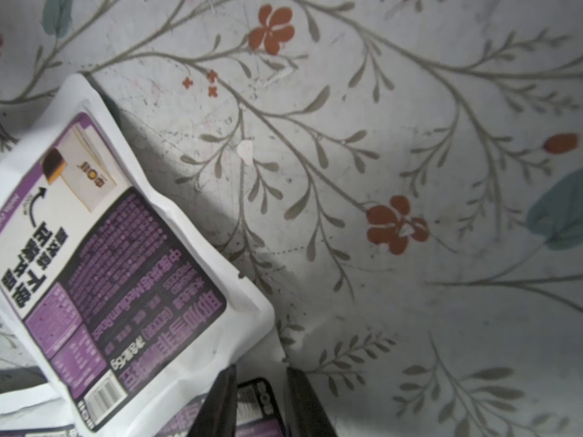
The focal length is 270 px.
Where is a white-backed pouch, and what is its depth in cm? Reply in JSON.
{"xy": [131, 311], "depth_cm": 9.6}
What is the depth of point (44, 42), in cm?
11.1
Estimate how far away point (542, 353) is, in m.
0.085
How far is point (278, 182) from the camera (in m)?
0.097
